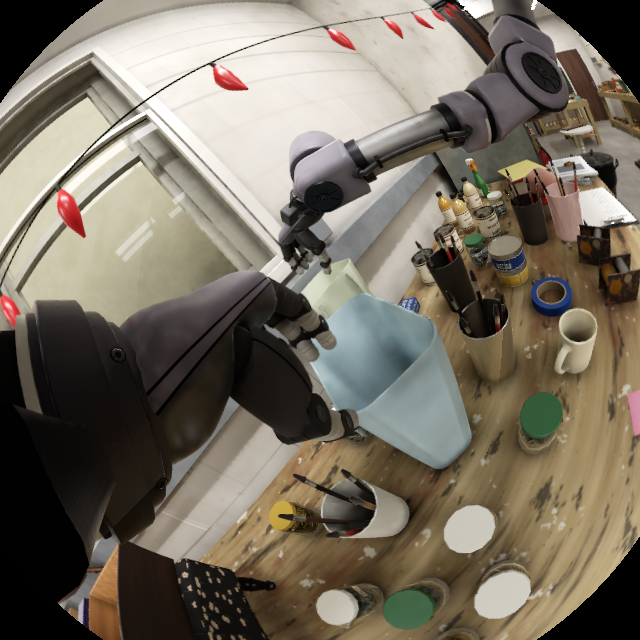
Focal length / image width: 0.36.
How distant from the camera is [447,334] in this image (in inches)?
21.80

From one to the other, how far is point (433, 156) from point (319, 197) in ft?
4.665

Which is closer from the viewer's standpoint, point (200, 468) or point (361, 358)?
point (361, 358)

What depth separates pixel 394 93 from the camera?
1053 mm

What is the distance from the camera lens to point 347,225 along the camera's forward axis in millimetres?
762

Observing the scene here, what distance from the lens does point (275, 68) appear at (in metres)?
0.607

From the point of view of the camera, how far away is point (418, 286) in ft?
2.619

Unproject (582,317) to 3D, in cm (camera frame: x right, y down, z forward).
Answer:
(46.5, -0.4, 22.1)

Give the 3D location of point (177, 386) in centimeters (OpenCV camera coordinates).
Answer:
(-3.3, 1.5, 4.6)

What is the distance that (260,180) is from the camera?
62.8 cm

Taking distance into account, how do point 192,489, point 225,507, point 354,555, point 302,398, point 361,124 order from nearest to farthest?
point 302,398, point 354,555, point 192,489, point 225,507, point 361,124

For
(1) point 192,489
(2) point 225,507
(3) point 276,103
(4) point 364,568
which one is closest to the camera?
(4) point 364,568

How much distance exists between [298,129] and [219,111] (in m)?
0.313

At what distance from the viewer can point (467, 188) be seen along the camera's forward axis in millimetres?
793

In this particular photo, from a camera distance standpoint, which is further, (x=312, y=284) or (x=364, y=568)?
(x=312, y=284)

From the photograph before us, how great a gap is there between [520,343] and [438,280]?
0.855 feet

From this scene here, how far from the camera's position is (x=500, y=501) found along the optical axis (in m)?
0.206

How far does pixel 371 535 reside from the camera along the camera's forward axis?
23.5 centimetres

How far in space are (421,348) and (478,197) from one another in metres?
0.988

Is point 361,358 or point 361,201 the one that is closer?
point 361,358

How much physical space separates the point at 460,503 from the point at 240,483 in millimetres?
644

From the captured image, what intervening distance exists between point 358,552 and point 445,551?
0.546 ft

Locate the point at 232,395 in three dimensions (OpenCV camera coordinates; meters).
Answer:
(-0.031, 0.027, 0.076)
